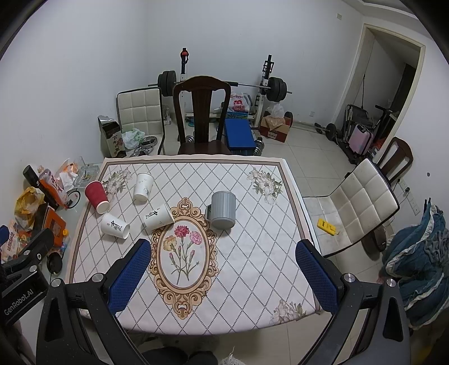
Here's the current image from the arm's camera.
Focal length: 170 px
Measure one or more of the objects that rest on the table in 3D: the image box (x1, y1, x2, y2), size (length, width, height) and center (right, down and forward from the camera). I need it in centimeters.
- white paper cup: [100, 213, 130, 239], [8.9, 5.7, 6.6], [-34.7, 14.4, 46.1] cm
- white paper cup: [144, 203, 175, 231], [9.0, 5.0, 6.6], [-20.4, 11.7, 50.2] cm
- gray mug: [205, 191, 236, 230], [9.8, 9.2, 7.7], [-1.3, 9.5, 53.7] cm
- white paper cup: [133, 173, 154, 202], [8.6, 5.7, 6.4], [-28.8, 2.2, 57.6] cm

